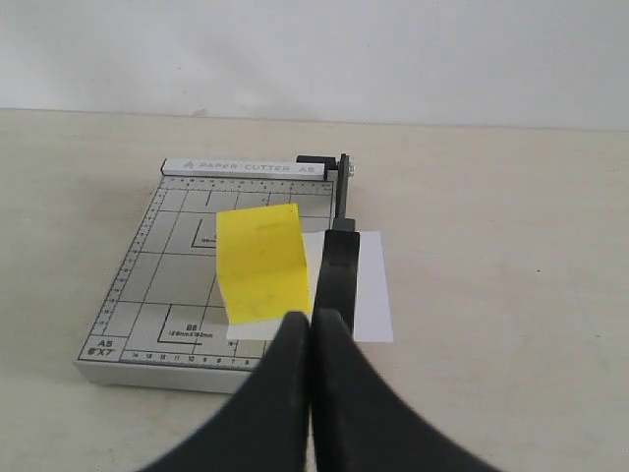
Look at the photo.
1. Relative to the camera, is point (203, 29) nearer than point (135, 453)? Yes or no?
No
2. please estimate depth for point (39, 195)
0.529m
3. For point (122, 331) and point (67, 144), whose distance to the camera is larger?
Point (67, 144)
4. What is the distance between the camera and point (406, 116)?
0.597m
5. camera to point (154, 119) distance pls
0.632m
